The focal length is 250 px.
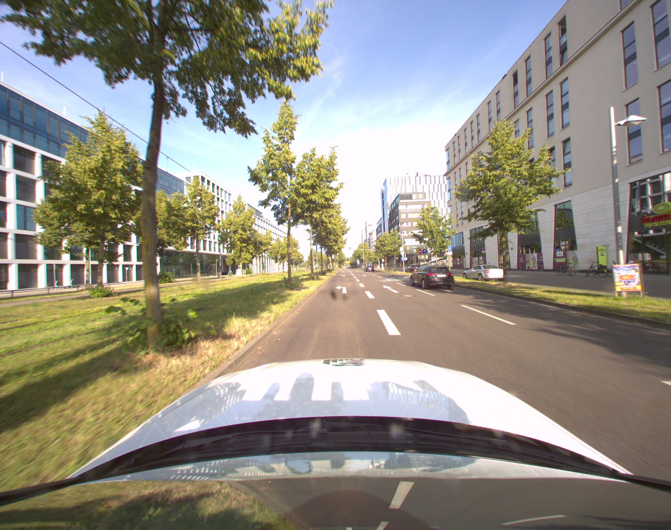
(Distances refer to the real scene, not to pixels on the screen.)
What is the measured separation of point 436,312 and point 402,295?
175 inches

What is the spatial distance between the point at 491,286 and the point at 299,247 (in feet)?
176

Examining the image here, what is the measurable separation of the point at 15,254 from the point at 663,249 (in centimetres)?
6070

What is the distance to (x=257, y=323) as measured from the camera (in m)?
6.00

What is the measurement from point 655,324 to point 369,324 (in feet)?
21.7

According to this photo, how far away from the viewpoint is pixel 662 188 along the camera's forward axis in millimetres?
17134

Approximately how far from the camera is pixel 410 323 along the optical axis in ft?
21.4

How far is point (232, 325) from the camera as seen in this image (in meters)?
5.63

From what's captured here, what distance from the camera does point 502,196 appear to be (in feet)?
40.6

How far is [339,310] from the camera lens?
27.3 feet

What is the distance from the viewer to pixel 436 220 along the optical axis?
24.3m

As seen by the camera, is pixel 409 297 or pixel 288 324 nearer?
pixel 288 324

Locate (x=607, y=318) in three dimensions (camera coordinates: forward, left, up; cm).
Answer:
(687, -732, -148)

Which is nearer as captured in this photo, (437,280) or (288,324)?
(288,324)

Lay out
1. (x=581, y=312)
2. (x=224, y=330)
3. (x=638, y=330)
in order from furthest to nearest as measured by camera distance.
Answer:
(x=581, y=312) → (x=638, y=330) → (x=224, y=330)

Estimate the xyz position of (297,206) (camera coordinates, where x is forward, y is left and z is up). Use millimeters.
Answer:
(12794, 2203, 2866)

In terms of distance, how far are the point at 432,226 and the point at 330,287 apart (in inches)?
459

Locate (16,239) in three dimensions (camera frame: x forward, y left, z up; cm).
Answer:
(2893, 3731, 270)

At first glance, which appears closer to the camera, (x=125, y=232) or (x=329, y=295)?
(x=329, y=295)

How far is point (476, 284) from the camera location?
15.6 m

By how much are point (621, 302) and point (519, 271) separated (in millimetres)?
24880

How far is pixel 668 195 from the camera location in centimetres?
1846

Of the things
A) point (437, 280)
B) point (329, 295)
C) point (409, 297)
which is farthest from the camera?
point (437, 280)
